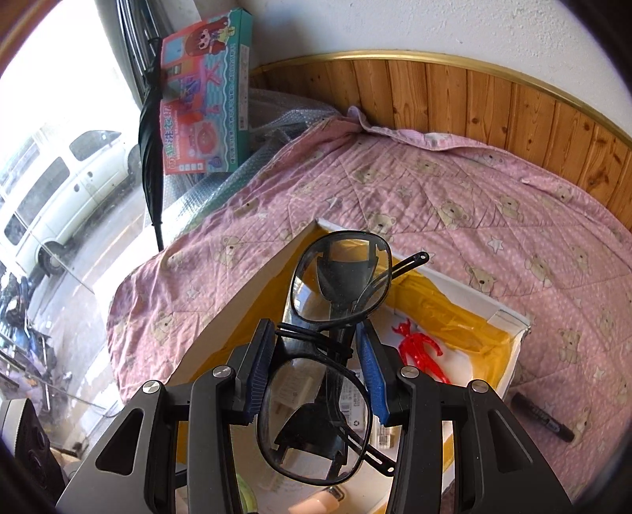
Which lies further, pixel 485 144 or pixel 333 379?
pixel 485 144

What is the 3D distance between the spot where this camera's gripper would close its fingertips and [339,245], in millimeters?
50

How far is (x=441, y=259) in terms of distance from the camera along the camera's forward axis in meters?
0.304

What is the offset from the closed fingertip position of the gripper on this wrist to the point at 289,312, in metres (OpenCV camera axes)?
(-0.013, -0.011, -0.008)

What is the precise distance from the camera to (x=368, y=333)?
104 millimetres

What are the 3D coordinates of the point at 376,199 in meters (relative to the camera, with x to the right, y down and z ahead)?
(0.106, -0.103, 0.386)

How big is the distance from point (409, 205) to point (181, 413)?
0.393 m

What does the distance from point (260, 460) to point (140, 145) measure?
28.24 inches

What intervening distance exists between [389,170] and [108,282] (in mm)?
728

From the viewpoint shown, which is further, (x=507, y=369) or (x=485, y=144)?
(x=485, y=144)

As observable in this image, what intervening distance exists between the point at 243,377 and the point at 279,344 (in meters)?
0.038

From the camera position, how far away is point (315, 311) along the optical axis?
11.8 cm

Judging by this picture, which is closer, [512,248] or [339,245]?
[339,245]

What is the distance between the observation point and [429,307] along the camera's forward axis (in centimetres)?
21.4

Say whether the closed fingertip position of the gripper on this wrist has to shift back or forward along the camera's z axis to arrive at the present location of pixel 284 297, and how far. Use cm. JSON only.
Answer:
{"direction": "forward", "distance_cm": 12.3}

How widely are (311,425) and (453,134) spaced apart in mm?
561

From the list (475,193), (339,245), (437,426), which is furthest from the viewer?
(475,193)

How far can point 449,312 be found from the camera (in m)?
0.197

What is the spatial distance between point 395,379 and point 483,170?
19.04 inches

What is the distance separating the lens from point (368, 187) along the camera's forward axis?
1.340ft

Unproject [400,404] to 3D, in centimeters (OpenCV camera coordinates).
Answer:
(2.8, 4.5, 6.4)

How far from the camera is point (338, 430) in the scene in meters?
0.095

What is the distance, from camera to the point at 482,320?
165 millimetres

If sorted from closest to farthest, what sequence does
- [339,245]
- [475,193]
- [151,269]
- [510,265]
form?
1. [339,245]
2. [510,265]
3. [475,193]
4. [151,269]

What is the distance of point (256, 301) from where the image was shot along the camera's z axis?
228 mm

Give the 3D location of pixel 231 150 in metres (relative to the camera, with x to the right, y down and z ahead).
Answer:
(-0.210, -0.287, 0.558)

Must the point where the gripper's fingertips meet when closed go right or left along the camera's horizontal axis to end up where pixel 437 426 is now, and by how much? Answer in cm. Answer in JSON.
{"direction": "right", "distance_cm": 3.3}
